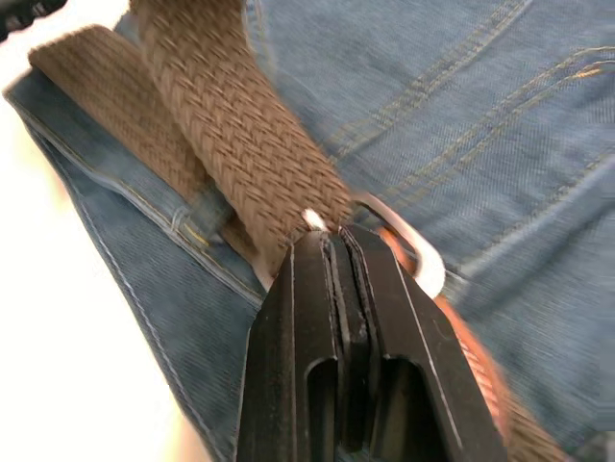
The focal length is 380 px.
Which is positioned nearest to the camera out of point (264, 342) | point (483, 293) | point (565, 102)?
point (264, 342)

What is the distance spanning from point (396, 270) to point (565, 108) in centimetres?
11.8

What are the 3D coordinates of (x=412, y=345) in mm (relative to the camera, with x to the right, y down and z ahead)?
(16, 18, 57)

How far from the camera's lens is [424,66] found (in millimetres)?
165

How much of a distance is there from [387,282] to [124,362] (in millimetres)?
101

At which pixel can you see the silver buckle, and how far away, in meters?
(418, 251), 0.113 meters

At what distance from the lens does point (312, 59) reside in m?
0.175

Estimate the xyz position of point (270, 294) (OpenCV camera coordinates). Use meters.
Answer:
(-0.007, 0.012, 0.068)

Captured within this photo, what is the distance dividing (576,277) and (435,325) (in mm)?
79

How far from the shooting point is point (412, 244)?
4.50 inches

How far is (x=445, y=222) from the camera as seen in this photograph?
4.89 inches

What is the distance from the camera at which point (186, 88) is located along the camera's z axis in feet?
0.358

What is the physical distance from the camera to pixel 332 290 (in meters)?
0.068

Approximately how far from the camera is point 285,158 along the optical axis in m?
0.112

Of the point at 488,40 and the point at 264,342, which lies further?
the point at 488,40

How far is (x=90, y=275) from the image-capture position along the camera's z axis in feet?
0.467

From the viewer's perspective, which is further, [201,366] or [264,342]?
[201,366]

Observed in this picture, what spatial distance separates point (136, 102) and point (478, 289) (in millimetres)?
143
